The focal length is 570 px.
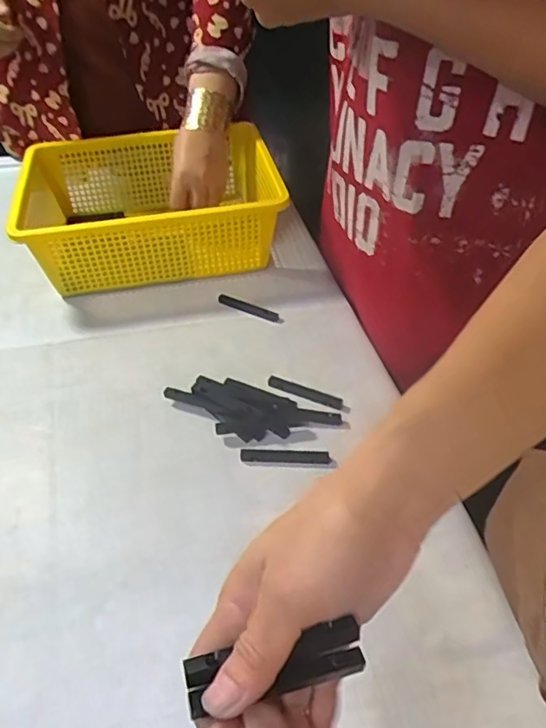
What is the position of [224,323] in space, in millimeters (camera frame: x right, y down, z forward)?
(-54, -45, 626)

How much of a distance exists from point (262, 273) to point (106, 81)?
17.37 inches

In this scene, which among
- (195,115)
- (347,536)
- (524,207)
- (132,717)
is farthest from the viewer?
(195,115)

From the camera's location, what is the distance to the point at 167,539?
1.444ft

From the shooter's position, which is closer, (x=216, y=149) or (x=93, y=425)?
(x=93, y=425)

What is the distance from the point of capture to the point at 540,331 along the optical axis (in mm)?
269

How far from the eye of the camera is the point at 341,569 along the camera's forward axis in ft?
0.72

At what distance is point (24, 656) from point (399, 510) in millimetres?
293

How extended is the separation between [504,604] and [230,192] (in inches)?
25.18

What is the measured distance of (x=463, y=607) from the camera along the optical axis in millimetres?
396

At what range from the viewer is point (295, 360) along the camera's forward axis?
581 mm

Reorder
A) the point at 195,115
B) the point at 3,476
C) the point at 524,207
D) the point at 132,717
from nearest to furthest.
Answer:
1. the point at 132,717
2. the point at 524,207
3. the point at 3,476
4. the point at 195,115

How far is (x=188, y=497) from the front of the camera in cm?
46.7

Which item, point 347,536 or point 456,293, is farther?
point 456,293

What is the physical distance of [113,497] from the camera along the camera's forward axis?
18.42 inches

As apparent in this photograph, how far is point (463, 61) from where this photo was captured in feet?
1.29

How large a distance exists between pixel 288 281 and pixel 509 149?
310 mm

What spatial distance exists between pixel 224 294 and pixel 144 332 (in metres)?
0.10

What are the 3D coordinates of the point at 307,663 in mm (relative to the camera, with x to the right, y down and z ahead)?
(15, 128, 242)

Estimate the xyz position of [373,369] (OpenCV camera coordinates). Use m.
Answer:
(0.101, 0.006, 0.566)

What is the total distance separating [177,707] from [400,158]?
41.7cm

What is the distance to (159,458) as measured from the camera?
49.4 cm

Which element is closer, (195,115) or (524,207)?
(524,207)
